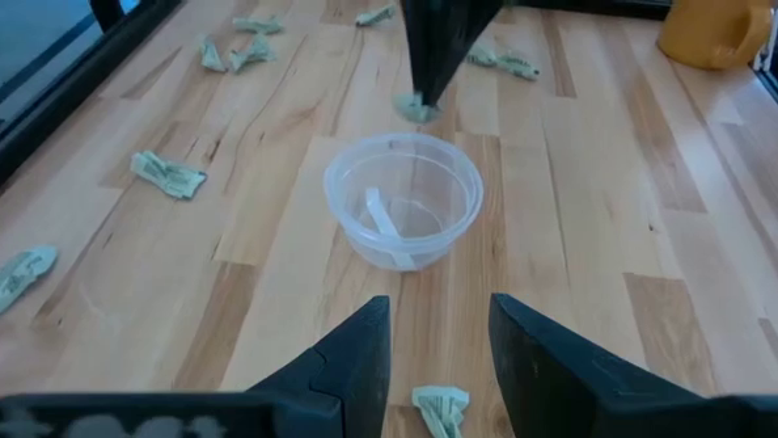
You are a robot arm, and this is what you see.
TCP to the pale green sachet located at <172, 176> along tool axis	243 millimetres
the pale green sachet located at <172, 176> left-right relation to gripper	left
